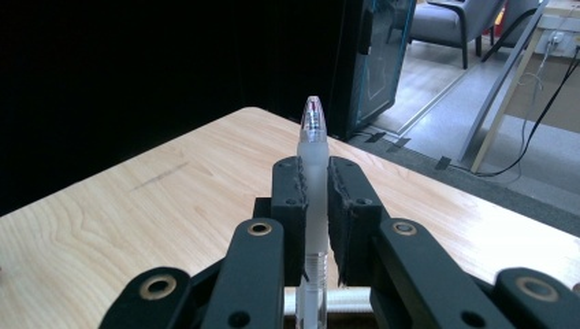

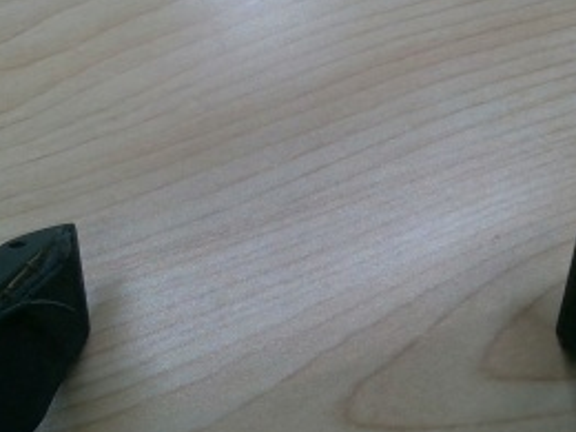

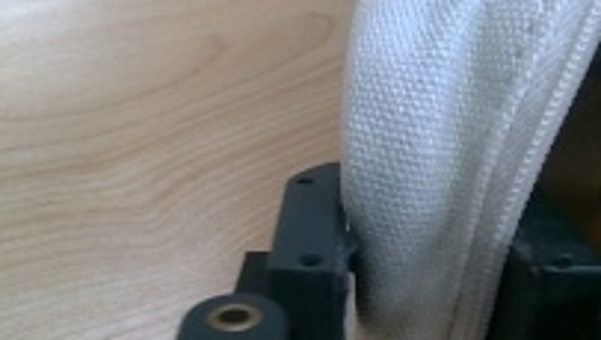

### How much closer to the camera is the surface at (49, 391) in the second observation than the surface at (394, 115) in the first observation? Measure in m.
1.89 meters

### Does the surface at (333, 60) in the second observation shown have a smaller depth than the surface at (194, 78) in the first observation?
Yes

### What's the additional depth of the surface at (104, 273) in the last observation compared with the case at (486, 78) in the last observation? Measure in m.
0.07 meters

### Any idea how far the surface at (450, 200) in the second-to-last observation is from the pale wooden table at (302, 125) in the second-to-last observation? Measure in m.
0.04 meters

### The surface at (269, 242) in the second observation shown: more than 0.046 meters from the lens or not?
Yes

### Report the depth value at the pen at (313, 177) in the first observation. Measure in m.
0.10 meters

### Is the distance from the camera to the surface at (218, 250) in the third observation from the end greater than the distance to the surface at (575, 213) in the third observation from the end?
No

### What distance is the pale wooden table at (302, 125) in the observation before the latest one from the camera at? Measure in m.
0.12 meters

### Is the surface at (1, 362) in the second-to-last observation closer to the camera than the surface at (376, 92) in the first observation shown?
Yes

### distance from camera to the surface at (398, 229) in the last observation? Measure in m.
0.09 meters

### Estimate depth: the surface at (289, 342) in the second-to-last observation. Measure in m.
0.09 meters

